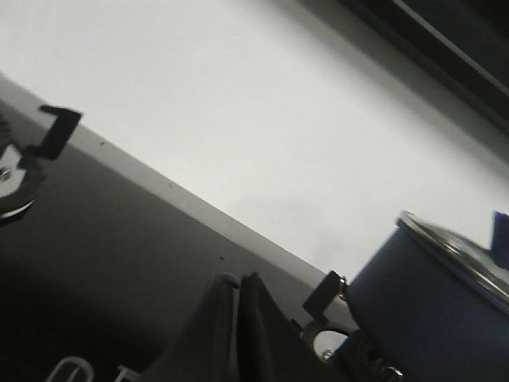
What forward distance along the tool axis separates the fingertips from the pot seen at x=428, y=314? Approx. 146 millimeters.
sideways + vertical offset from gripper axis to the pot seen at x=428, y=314 Move the gripper 136 millimeters to the right and 115 millimeters down.
